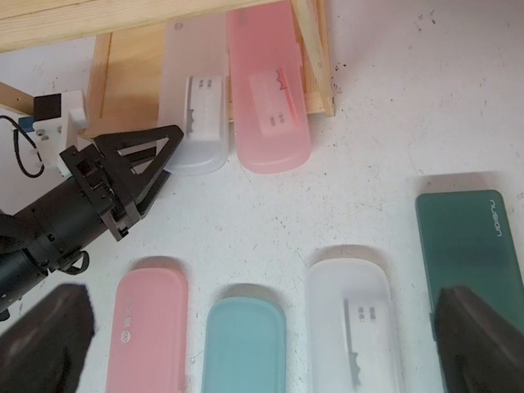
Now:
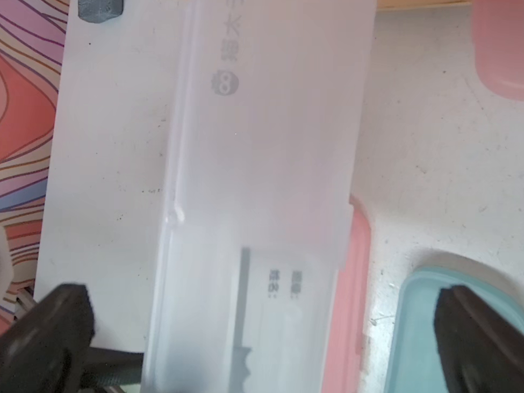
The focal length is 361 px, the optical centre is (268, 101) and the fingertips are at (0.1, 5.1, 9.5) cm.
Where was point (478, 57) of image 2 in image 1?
[238, 149]
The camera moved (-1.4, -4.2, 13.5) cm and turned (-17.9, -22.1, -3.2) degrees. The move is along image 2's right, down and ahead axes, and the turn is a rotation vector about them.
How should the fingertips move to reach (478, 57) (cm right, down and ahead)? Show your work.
Match in image 1: (238, 149)
Lens distortion: small
Corrected for the turn = (238, 149) rotated by (17.9, 22.1, 3.2) degrees = (383, 36)
Disparity in x = 383 - 478 = -95 px
Pixels from centre = 383 - 268 = 115 px
Depth = (focal length × move right - pixels from centre × move ahead) / disparity = (361 × (-1.4) - 115 × 13.5) / (-95) = (-505.4 - 1552.5) / (-95) = -2057.9 / (-95) = 21.7 cm
Right of the camera = (x - centre x) × depth / focal length = (478 - 268) × 21.7 / 361 = 12.6 cm
Down from the camera = (y - centre y) × depth / focal length = (57 - 101) × 21.7 / 361 = -2.6 cm
From the fingertips = (right, down, depth) - fingertips = (12.6, -2.6, 21.7) - (0.1, 5.1, 9.5) = (12.5, -7.7, 12.2) cm
Between the fingers? no
